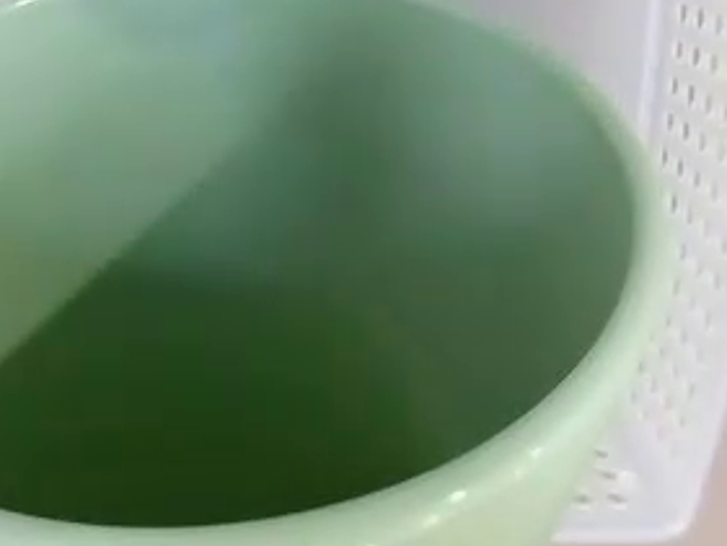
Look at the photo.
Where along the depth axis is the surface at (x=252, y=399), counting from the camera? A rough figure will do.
I'd estimate 0.16 m.
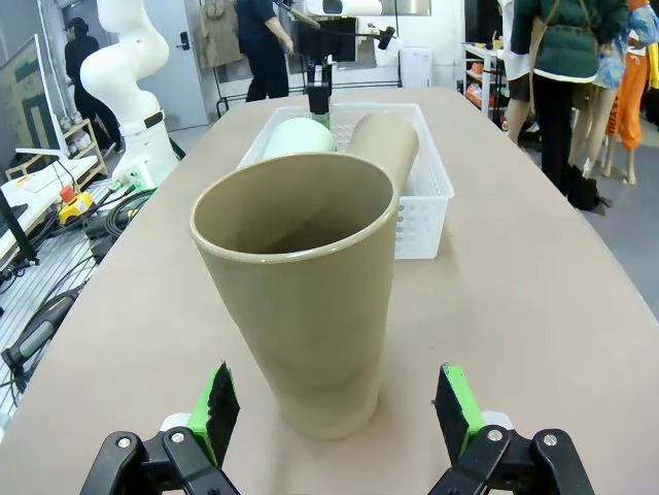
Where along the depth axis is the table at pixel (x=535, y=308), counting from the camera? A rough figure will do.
I'd estimate 0.29 m.
